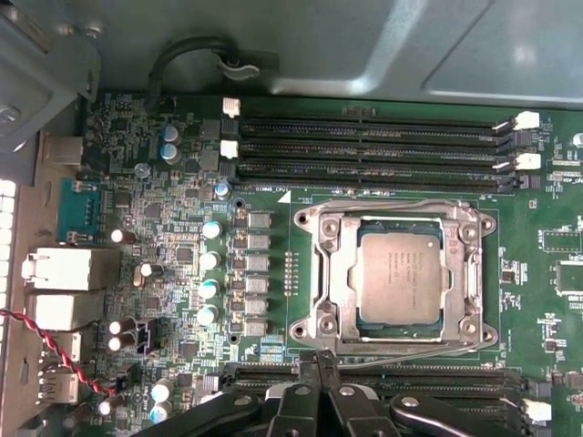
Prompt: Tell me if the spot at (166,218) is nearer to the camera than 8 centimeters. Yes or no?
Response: no

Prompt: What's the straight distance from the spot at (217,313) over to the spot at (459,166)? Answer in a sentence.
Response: The segment joining the spot at (217,313) and the spot at (459,166) has a length of 14.2 centimeters.

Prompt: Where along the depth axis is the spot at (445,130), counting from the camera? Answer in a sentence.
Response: The spot at (445,130) sits 18.3 centimeters from the camera.

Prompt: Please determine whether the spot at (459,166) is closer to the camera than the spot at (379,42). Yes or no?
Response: no

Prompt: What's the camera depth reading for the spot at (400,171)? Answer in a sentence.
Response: The distance from the camera to the spot at (400,171) comes out to 18.3 centimeters.

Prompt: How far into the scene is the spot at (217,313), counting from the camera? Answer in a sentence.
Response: Relative to the camera, the spot at (217,313) sits at a depth of 17.5 centimeters.

